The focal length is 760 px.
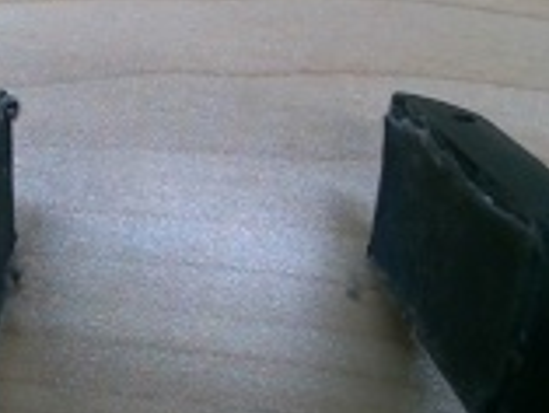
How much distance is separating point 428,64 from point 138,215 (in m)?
0.055

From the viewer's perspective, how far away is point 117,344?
4.08 inches

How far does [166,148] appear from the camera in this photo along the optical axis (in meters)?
0.116

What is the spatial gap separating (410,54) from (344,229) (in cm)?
3.5

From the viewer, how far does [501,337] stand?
0.248 ft

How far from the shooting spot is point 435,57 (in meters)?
0.132

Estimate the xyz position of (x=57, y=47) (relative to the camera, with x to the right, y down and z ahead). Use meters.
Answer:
(-0.036, -0.026, 0.120)

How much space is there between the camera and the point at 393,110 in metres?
0.096

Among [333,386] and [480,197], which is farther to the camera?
[333,386]

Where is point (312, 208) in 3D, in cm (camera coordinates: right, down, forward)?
(0.5, 0.0, 11.7)

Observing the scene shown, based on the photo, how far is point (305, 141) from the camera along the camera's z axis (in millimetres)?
121

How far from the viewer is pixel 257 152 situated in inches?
4.68

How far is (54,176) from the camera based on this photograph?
0.111 metres

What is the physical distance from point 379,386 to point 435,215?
3.3 cm

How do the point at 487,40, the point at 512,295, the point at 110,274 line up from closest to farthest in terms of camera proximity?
the point at 512,295 < the point at 110,274 < the point at 487,40

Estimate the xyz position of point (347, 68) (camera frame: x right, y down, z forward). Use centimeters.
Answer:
(1.2, -2.3, 12.8)

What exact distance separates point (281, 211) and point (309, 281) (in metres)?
0.011

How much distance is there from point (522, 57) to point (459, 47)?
1.0cm

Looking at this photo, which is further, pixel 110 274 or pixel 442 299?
pixel 110 274

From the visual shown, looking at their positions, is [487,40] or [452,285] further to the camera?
[487,40]

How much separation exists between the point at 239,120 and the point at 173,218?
0.065 ft

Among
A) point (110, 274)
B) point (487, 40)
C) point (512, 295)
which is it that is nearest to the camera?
point (512, 295)

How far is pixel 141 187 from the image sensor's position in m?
0.113
